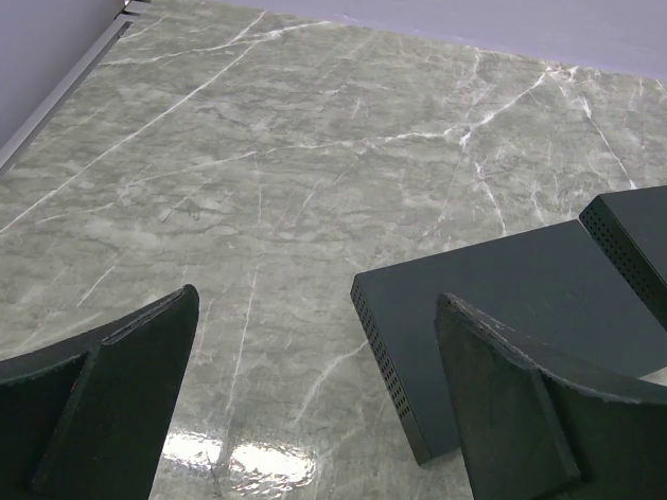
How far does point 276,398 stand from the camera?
0.21 meters

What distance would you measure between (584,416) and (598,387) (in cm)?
1.1

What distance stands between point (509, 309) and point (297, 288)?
12.3cm

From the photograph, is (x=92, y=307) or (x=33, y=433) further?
(x=92, y=307)

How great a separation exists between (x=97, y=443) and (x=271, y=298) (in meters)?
0.16

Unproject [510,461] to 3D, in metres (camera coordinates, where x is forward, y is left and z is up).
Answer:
(0.087, -0.038, -0.045)

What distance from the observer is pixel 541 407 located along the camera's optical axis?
0.244 ft

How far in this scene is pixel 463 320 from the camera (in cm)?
11.9

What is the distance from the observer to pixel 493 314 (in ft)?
0.75

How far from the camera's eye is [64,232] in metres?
0.26

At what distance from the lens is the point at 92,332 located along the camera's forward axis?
0.10 meters

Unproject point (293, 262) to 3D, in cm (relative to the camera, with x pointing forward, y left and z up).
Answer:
(26.3, 2.5, -0.8)

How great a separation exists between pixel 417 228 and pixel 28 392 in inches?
9.82

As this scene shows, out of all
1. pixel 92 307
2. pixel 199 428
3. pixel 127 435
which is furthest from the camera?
pixel 92 307

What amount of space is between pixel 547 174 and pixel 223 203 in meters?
0.26

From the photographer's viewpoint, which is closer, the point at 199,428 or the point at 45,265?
the point at 199,428

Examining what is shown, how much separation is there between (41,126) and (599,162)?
1.510 ft

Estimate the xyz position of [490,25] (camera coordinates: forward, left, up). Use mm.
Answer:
(420, -160, 228)

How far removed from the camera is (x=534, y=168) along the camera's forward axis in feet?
1.10

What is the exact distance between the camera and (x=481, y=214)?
11.90 inches

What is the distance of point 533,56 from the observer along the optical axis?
43.6 cm

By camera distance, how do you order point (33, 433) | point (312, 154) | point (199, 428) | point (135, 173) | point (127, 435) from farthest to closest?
point (312, 154), point (135, 173), point (199, 428), point (127, 435), point (33, 433)

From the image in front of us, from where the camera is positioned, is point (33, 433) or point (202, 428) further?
point (202, 428)
